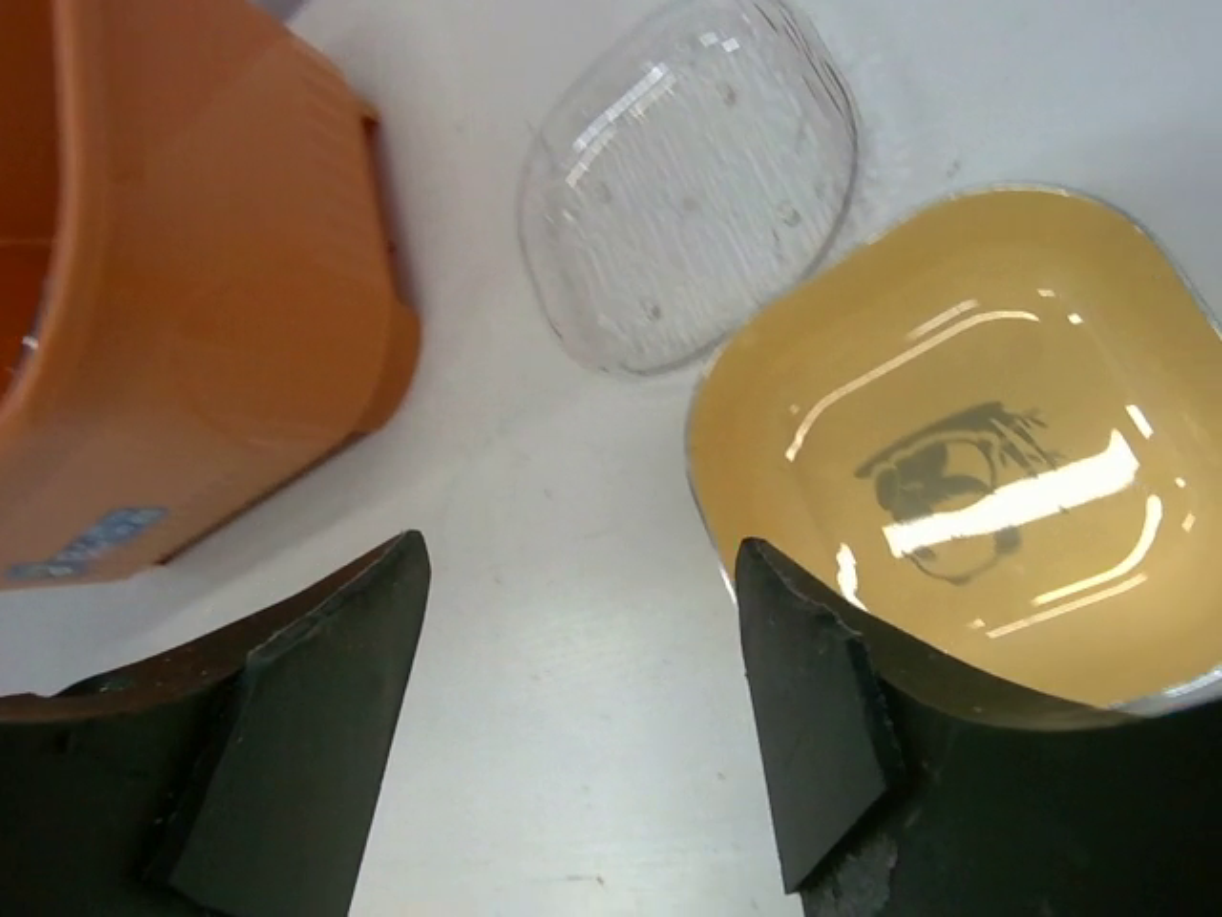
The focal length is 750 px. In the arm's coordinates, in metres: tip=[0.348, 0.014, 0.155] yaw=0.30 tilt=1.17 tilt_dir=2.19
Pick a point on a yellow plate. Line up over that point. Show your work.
Yellow plate: at (974, 430)
Where the gripper would land: (827, 577)
Offset right in the image ≈ 0.050 m
Offset up in the image ≈ 0.045 m
Image right, in the arm's axes = (cos(yaw), sin(yaw)) = (cos(0.30), sin(0.30)) = (0.955, 0.296)
Image up, in the arm's axes = (-sin(yaw), cos(yaw)) = (-0.296, 0.955)
Move = offset right × image right + offset up × image up = 0.050 × (0.955, 0.296) + 0.045 × (-0.296, 0.955) = (0.034, 0.058) m
Target = tip + move = (0.348, 0.014) + (0.034, 0.058) = (0.382, 0.072) m
Length of the move = √(0.034² + 0.058²) = 0.067 m
Lined up already (within 0.02 m)? 0.067 ≥ 0.02, so no
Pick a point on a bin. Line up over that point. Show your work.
Bin: at (172, 268)
Where the gripper would land: (827, 577)
Offset right in the image ≈ -0.189 m
Offset up in the image ≈ 0.110 m
Image right, in the arm's axes = (cos(yaw), sin(yaw)) = (cos(0.30), sin(0.30)) = (0.955, 0.296)
Image up, in the arm's axes = (-sin(yaw), cos(yaw)) = (-0.296, 0.955)
Move = offset right × image right + offset up × image up = -0.189 × (0.955, 0.296) + 0.110 × (-0.296, 0.955) = (-0.213, 0.049) m
Target = tip + move = (0.348, 0.014) + (-0.213, 0.049) = (0.135, 0.063) m
Length of the move = √((-0.213)² + 0.049²) = 0.219 m
Lined up already (within 0.02 m)? 0.219 ≥ 0.02, so no
